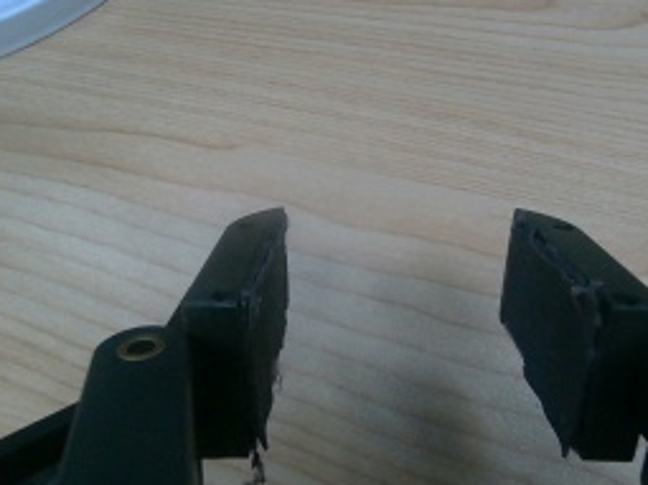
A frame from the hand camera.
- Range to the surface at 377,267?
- That's 14.2 centimetres.
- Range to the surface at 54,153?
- That's 17.1 centimetres.
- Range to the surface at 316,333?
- That's 13.3 centimetres.
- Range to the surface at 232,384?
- That's 7.5 centimetres.
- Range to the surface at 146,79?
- That's 18.7 centimetres.
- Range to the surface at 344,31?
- That's 19.4 centimetres.
